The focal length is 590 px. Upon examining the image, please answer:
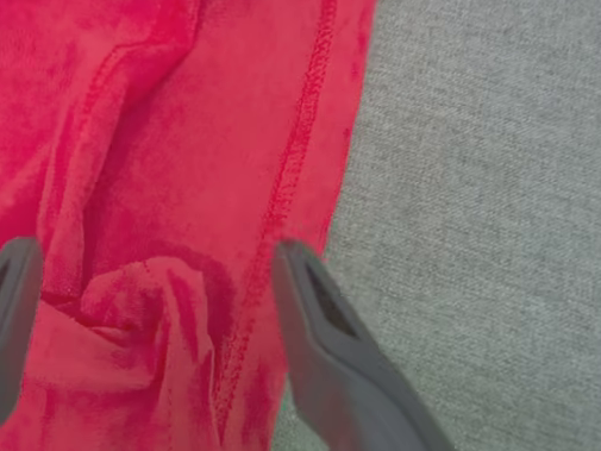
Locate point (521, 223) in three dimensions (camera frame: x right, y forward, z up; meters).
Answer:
(0.058, 0.178, 0.001)

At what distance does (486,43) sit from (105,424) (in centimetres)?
15.8

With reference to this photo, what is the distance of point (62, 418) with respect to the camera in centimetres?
13.6

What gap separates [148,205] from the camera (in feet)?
0.535

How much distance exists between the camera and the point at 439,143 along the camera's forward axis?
18.3 cm

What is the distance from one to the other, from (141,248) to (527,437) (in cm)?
10.4

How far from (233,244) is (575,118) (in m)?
0.107

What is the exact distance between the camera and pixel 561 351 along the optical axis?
0.168m

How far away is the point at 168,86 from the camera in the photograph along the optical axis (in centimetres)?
17.5

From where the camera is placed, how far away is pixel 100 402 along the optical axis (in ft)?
0.451

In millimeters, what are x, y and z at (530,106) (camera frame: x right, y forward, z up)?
(66, 191, 36)

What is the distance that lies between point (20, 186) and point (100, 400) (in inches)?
2.36

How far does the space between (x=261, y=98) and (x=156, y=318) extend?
2.94 inches

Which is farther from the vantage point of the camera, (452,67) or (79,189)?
(452,67)

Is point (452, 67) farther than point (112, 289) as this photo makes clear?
Yes

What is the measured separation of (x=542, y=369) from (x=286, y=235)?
69 millimetres

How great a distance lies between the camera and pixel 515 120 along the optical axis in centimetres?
18.8

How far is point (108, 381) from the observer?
0.135m

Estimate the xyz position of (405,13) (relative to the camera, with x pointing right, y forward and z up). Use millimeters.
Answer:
(34, 199, 69)

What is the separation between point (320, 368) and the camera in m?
0.090
